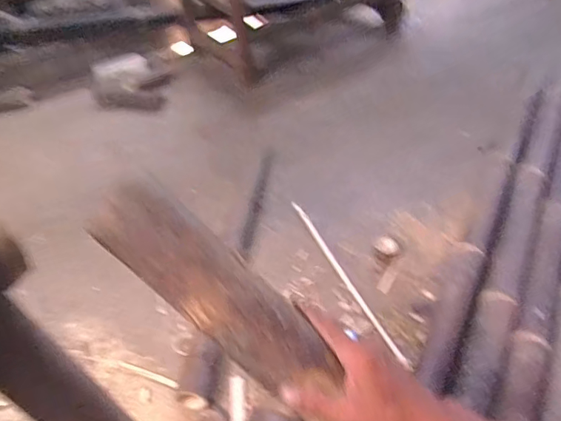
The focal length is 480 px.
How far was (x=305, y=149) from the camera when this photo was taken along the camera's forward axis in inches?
61.50

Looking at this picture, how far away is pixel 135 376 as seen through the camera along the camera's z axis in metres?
0.93

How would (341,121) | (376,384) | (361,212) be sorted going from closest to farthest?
(376,384), (361,212), (341,121)

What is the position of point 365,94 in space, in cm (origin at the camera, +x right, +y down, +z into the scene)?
(30.8, -41.6, 182.8)

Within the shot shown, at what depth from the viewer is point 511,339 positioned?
889mm

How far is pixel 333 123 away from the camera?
165.4 cm

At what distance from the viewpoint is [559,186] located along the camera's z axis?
125.0 cm

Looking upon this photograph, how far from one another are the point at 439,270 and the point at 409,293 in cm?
9.0

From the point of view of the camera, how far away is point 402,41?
2.18 meters

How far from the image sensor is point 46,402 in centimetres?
42.7

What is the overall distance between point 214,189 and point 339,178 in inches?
14.82

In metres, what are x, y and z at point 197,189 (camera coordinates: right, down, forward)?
(-0.254, -0.060, 1.450)

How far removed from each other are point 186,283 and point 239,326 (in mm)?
60

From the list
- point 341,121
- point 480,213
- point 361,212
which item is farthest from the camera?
point 341,121

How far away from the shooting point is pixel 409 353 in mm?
944

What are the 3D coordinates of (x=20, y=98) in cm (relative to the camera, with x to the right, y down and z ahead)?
(-108.4, -45.7, 197.8)

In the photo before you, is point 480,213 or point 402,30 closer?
point 480,213

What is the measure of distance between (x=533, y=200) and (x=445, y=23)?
1514mm

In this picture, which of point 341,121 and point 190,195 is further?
point 341,121

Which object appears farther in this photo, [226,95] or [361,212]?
[226,95]

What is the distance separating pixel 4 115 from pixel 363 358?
193.5cm

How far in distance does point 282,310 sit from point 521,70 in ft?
6.05

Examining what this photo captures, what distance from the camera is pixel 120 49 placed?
207.7 centimetres
